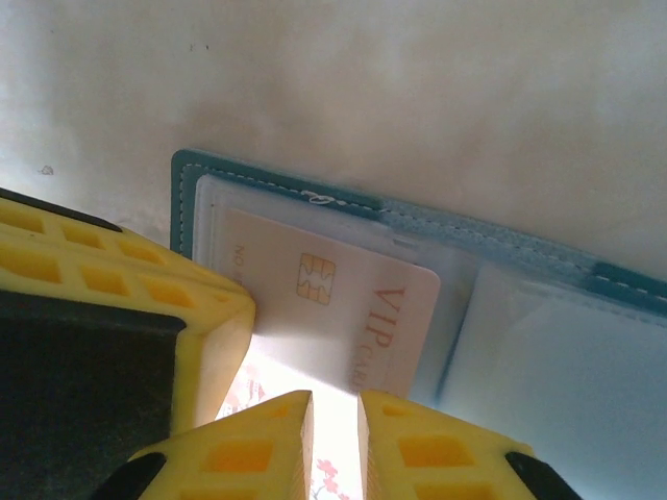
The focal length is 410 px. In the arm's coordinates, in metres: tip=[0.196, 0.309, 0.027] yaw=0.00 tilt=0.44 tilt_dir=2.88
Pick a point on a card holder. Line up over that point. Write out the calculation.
Card holder: at (543, 346)
Spot straight below the gripper: (352, 384)
Offset right in the image ≈ 0.040 m
Offset up in the image ≈ 0.020 m
Image right, in the arm's axes = (cos(yaw), sin(yaw)) = (cos(0.00), sin(0.00)) = (1.000, 0.000)
Image up, in the arm's axes = (-sin(yaw), cos(yaw)) = (0.000, 1.000)
Move = offset right × image right + offset up × image up = 0.040 × (1.000, 0.000) + 0.020 × (0.000, 1.000) = (0.040, 0.020) m
Goal = tip + move = (0.196, 0.309) + (0.040, 0.020) = (0.236, 0.329) m
Distance to move = √(0.040² + 0.020²) = 0.045 m
Already lined up (within 0.02 m)? 0.045 ≥ 0.02, so no
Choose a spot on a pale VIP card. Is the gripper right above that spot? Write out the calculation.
Pale VIP card: at (346, 309)
Spot straight below the gripper: (352, 384)
Offset right in the image ≈ -0.001 m
Offset up in the image ≈ 0.020 m
Image right, in the arm's axes = (cos(yaw), sin(yaw)) = (cos(0.00), sin(0.00)) = (1.000, 0.000)
Image up, in the arm's axes = (-sin(yaw), cos(yaw)) = (0.000, 1.000)
Move = offset right × image right + offset up × image up = -0.001 × (1.000, 0.000) + 0.020 × (0.000, 1.000) = (-0.001, 0.020) m
Goal = tip + move = (0.196, 0.309) + (-0.001, 0.020) = (0.195, 0.329) m
Distance to move = √((-0.001)² + 0.020²) = 0.02002 m
Lined up (within 0.02 m)? 0.02002 ≥ 0.02, so no
